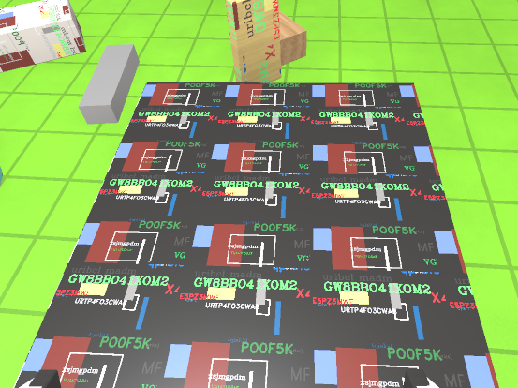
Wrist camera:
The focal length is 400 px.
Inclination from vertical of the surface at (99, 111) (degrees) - 0 degrees
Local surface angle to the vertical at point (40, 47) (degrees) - 0 degrees
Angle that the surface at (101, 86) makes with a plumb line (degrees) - 90 degrees
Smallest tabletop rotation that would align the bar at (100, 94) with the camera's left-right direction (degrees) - 90 degrees
